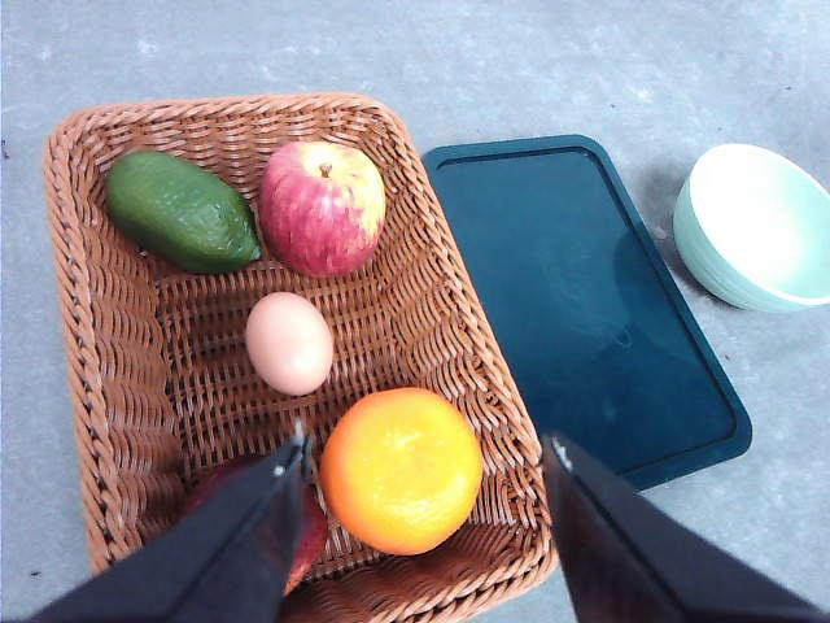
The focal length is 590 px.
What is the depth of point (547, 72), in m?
0.531
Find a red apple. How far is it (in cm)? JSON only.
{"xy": [322, 209], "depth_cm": 30.7}
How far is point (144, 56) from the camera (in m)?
0.425
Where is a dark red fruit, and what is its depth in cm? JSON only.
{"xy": [313, 526], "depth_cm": 25.3}
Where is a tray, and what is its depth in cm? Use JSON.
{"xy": [584, 313], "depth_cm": 41.5}
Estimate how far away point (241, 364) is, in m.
0.330
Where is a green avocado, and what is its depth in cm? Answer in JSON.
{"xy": [183, 212], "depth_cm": 30.5}
